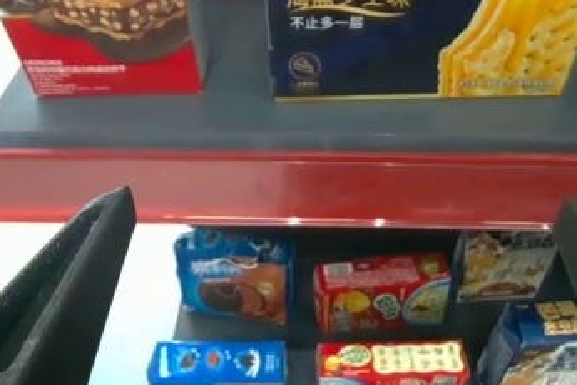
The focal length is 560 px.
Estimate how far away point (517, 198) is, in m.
0.287
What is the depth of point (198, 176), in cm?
28.8
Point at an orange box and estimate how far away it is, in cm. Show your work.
Position in the image: (380, 377)
Edges: (319, 380), (469, 376)
Span in pixels = sqrt((469 - 319)^2 + (380 - 376)^2) = 150 px
Actual span ≈ 14.8 cm
Depth = focal length * actual span / span in pixels = 560 * 14.8 / 150 = 55.3 cm
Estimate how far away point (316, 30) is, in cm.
27.1
